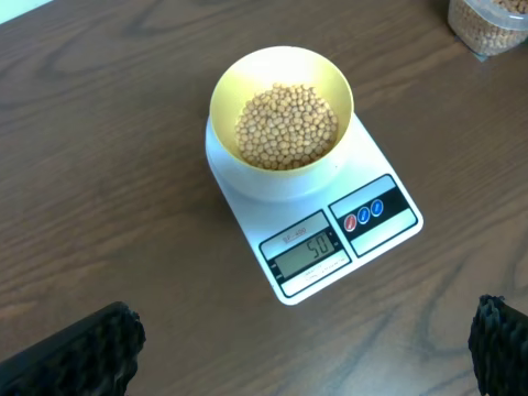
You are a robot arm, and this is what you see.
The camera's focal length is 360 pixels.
### Before approaching the pale-yellow bowl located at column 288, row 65, how far must I move horizontally and vertically to be lined up?
A) left: 1.7 centimetres, then down: 3.8 centimetres
B) left: 1.7 centimetres, then up: 3.8 centimetres
B

### What's the sideways correction so the jaws line up with the white scale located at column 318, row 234, in cm?
right: 1.0 centimetres

### Along the direction of approach, how far does the pale-yellow bowl lie ahead of the tips?
A) 60.5 centimetres
B) 12.7 centimetres
C) 27.7 centimetres
C

### What advance is still needed to bring the fingertips level with the white scale?
A) 20.8 centimetres
B) 52.2 centimetres
C) 33.0 centimetres
A

